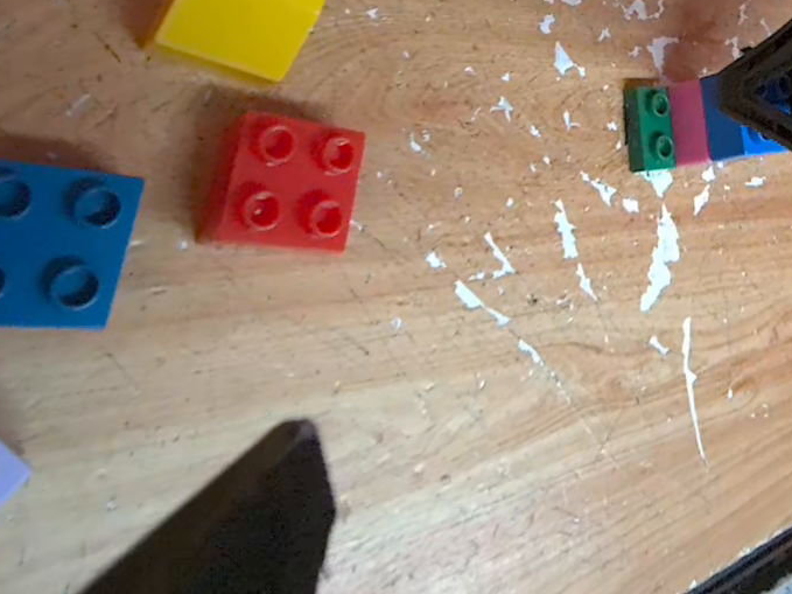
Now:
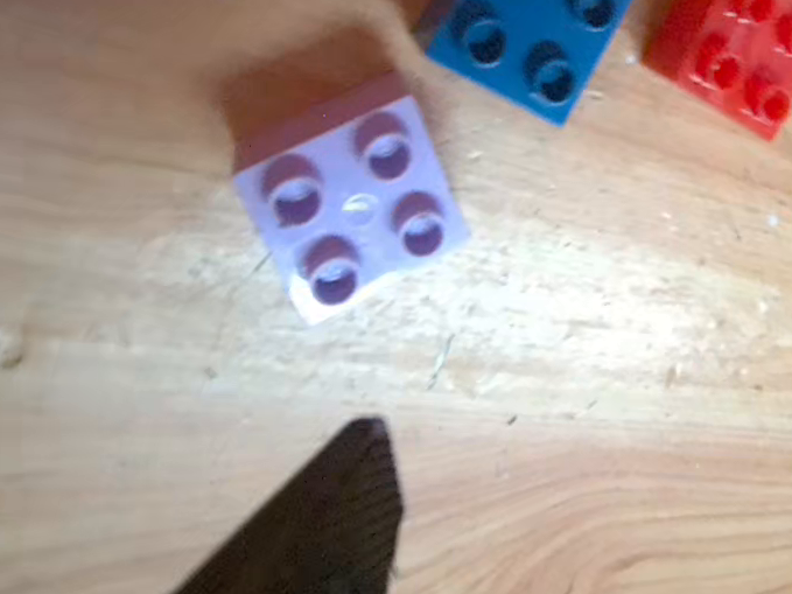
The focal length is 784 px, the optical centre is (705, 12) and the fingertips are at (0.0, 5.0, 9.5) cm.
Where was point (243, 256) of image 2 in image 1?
out of view
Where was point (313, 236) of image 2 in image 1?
out of view
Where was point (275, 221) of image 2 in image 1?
out of view
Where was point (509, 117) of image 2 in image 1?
[54, 346]
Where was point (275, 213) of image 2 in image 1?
out of view
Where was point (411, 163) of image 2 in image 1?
out of view
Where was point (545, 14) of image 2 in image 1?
[43, 234]
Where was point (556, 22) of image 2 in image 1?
[60, 236]
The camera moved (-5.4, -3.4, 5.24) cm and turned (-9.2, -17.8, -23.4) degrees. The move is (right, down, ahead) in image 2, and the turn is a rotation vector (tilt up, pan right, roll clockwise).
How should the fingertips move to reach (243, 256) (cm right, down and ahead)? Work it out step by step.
Same point in image 1: out of view, so can't triangulate
Estimated depth ≈ 15.3 cm
Right of the camera ≈ -9.1 cm
Down from the camera ≈ 4.5 cm
Offset = (right, down, depth) - fingertips = (-9.1, 4.5, 15.3) - (0.0, 5.0, 9.5) = (-9.1, -0.5, 5.8) cm
Between the fingers? no
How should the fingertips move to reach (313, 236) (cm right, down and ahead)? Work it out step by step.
Same point in image 1: out of view, so can't triangulate
Estimated depth ≈ 13.9 cm
Right of the camera ≈ -7.0 cm
Down from the camera ≈ 3.7 cm
Offset = (right, down, depth) - fingertips = (-7.0, 3.7, 13.9) - (0.0, 5.0, 9.5) = (-7.0, -1.3, 4.4) cm
Between the fingers? no
